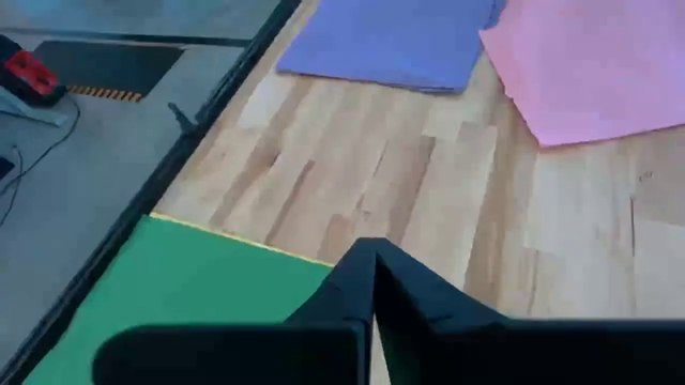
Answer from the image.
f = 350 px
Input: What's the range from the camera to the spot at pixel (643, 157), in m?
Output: 0.356 meters, roughly.
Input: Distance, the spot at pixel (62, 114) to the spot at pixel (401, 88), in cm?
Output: Somewhere around 263.8 centimeters.
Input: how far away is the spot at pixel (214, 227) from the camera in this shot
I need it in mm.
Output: Roughly 434 millimeters from the viewpoint.
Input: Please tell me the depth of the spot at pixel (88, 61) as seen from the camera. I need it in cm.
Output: That's 256.7 centimeters.
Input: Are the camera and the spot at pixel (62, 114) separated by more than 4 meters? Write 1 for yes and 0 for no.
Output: 0
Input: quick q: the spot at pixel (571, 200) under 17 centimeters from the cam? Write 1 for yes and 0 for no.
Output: 0
